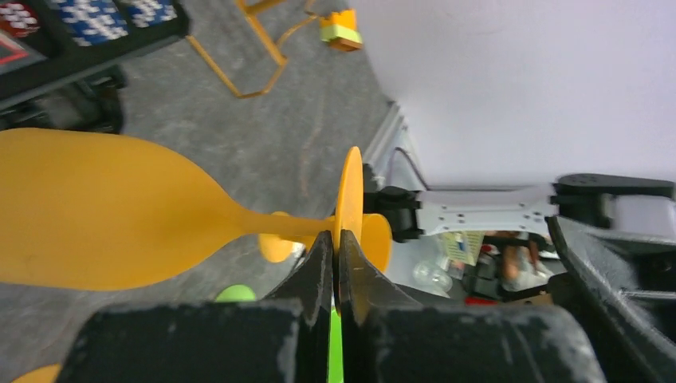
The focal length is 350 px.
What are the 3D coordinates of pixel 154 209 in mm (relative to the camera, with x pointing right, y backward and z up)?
(-81, -147, -7)

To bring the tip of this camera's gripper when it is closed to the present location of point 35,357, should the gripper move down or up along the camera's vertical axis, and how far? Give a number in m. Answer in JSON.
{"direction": "down", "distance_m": 0.119}

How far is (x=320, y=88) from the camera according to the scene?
59.2cm

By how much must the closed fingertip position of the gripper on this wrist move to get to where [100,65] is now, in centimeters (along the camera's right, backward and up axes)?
(-19.4, -12.5, 12.0)

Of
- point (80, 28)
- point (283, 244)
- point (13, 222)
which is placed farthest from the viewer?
point (283, 244)

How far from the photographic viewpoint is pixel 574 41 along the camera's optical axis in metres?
0.588

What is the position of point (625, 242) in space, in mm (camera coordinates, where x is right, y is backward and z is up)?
(127, -153, -22)

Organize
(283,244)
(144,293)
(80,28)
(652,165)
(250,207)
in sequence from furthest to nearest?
1. (652,165)
2. (283,244)
3. (250,207)
4. (144,293)
5. (80,28)

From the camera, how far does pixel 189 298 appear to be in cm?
39.7

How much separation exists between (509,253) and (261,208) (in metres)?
3.576

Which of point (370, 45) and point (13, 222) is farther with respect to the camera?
point (370, 45)

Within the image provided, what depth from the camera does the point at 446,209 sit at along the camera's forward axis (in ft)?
1.756

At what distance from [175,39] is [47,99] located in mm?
119

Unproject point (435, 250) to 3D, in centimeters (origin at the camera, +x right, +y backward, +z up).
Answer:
(27.9, -104.5, -17.7)

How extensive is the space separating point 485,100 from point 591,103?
0.188 meters

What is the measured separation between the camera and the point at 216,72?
1.389 feet

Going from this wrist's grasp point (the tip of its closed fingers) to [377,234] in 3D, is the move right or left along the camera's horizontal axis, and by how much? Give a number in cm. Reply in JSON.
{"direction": "right", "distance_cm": 4.5}

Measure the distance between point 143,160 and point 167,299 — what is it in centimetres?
28.1

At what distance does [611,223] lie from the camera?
0.417m

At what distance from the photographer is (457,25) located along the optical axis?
0.648 meters

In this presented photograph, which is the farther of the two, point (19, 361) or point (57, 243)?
point (19, 361)

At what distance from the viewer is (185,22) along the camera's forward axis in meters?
0.333

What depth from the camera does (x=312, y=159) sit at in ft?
1.894

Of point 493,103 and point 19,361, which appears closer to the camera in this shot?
point 19,361

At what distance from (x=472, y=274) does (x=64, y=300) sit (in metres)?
4.165

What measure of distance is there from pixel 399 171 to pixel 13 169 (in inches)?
29.79

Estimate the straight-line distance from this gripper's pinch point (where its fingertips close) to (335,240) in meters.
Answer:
0.022
